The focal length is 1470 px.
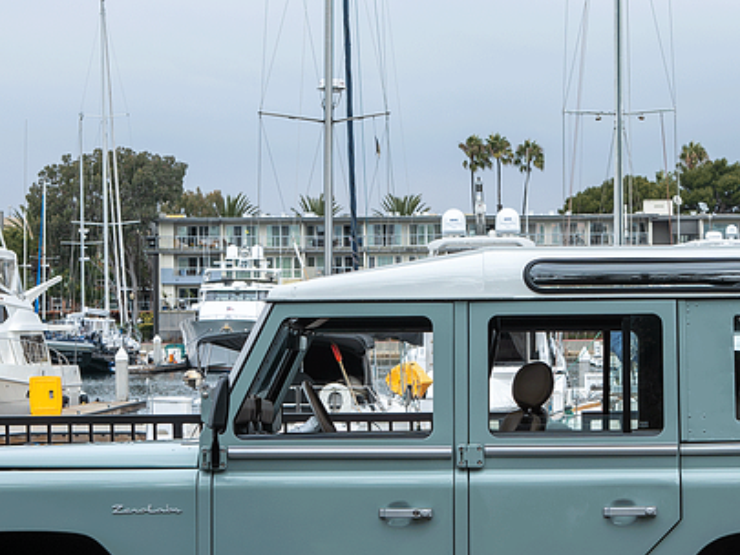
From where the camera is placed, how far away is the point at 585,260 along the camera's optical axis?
601 centimetres

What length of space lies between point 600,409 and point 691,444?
40 centimetres

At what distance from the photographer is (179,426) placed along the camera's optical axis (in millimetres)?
9318

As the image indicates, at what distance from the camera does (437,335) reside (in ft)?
19.9

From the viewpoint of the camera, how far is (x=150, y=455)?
246 inches

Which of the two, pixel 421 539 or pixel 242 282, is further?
pixel 242 282

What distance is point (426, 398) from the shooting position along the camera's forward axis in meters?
6.15

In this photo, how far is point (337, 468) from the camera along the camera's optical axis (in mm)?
6053

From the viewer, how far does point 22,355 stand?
110 feet

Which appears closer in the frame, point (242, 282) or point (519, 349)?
point (519, 349)

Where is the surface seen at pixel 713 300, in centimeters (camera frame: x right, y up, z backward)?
(141, -9, -594)

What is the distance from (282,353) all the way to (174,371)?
53.2 m

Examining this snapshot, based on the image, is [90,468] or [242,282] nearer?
[90,468]

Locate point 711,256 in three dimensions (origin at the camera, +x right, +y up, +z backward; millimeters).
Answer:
(1407, 89, -5983)

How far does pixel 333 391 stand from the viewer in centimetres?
627

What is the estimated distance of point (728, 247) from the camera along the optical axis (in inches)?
243

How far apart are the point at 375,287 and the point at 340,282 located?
0.16 meters

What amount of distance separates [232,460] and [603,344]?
161 centimetres

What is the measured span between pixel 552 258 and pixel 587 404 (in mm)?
624

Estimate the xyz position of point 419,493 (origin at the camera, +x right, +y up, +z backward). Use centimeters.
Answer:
(20, -88, -595)

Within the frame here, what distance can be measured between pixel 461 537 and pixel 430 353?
774 mm
